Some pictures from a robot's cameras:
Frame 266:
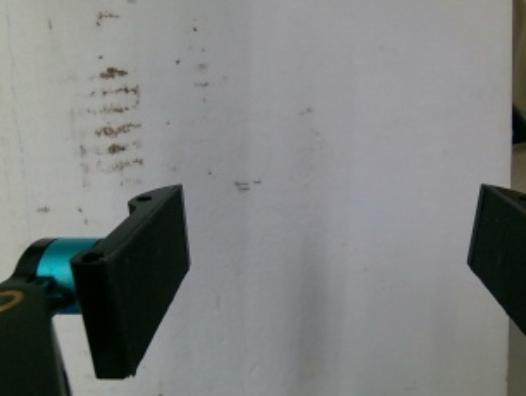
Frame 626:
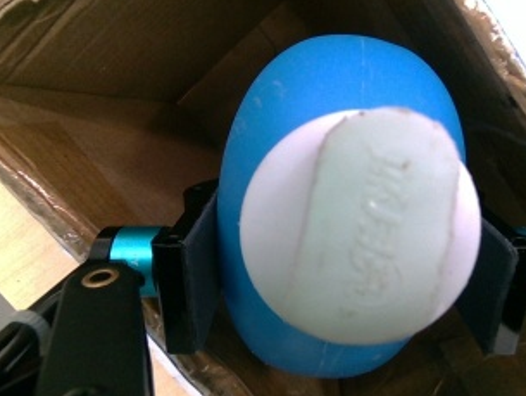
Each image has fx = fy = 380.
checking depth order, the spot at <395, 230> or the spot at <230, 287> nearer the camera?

The spot at <395, 230>

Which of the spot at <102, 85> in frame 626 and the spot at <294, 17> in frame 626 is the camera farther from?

The spot at <294, 17> in frame 626

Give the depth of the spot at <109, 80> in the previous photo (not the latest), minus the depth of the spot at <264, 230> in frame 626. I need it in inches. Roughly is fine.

7 inches

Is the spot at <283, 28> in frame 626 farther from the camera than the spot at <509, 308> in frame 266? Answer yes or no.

Yes

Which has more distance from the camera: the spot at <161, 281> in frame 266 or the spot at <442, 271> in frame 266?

The spot at <442, 271> in frame 266

